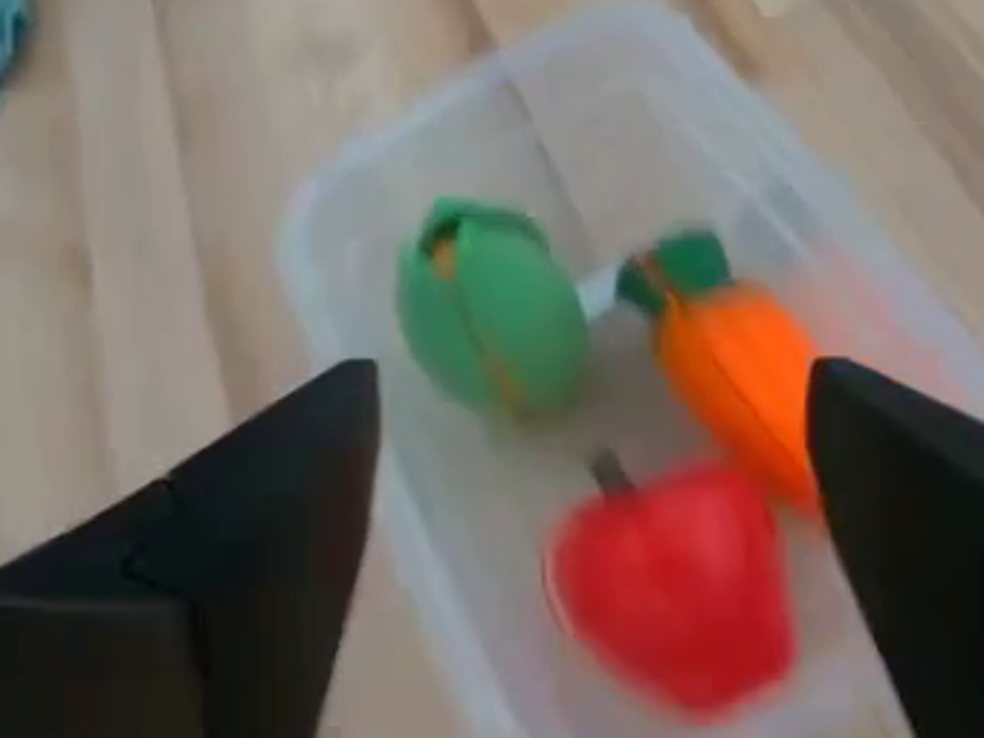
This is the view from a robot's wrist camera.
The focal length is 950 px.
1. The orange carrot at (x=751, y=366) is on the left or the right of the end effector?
Right
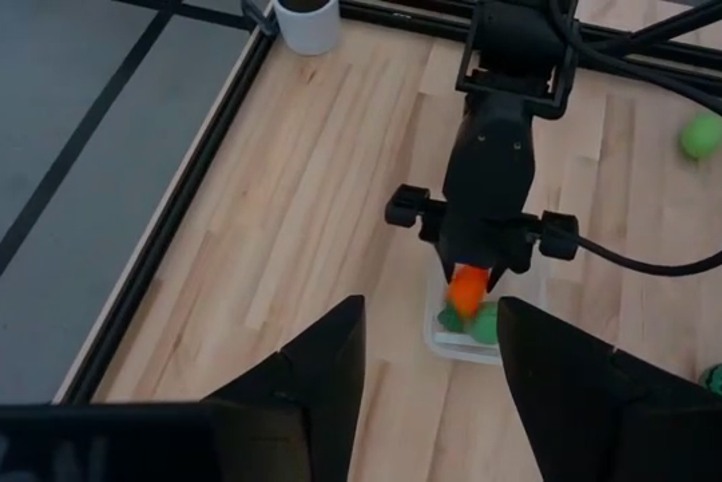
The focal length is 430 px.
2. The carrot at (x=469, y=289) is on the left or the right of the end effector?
Right
